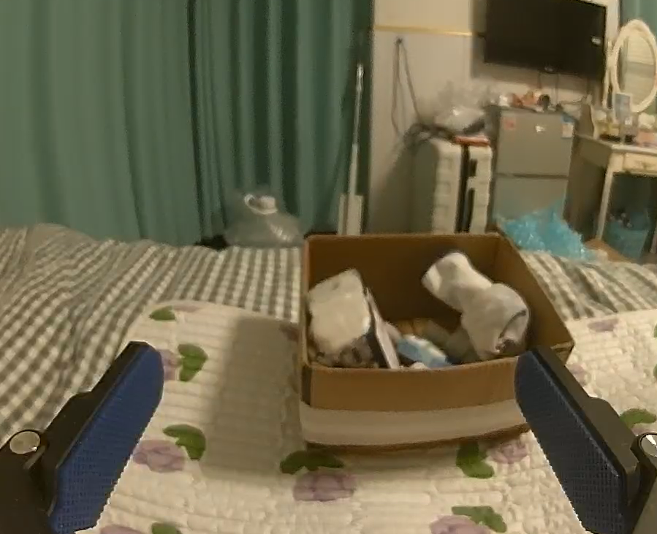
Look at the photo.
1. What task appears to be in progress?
Possibly packing or unpacking a box
2. What's the camera's distance to the floral quilt seen at column 340, row 521? Reply in plain English.
0.30 meters, roughly.
3. Range to the cardboard box seen at column 413, row 391? Reply in plain English.
Somewhere near 0.31 meters.
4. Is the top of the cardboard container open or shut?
The top of the container is open.
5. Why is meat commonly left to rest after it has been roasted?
Resting helps the meat retain its juices when it is carved.
6. Which sits in front relative to the camera, the spot at pixel column 404, row 8 or the spot at pixel column 142, row 137? Reply in plain English.
The spot at pixel column 142, row 137 is nearer the lens.
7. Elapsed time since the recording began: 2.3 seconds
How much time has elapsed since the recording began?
2.3 seconds
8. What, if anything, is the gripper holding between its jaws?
Nothing
9. Say which is more distant from the camera: the spot at pixel column 336, row 36 or the spot at pixel column 566, row 356. Reply in plain English.
It would be the spot at pixel column 336, row 36.
